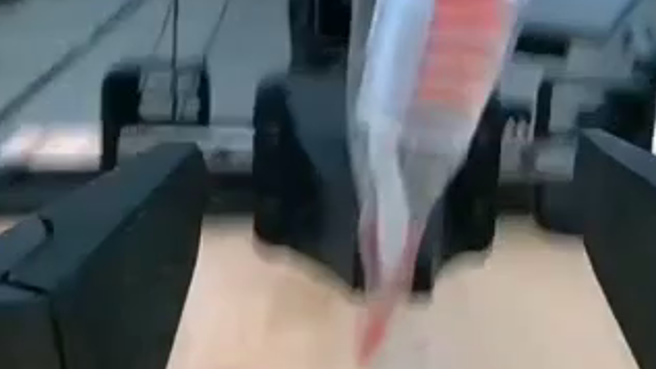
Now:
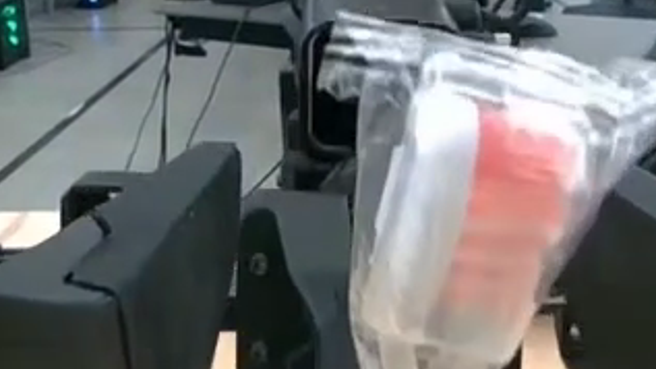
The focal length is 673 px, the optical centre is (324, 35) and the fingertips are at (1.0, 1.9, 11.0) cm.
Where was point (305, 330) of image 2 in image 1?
[312, 188]
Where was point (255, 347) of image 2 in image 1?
[268, 202]
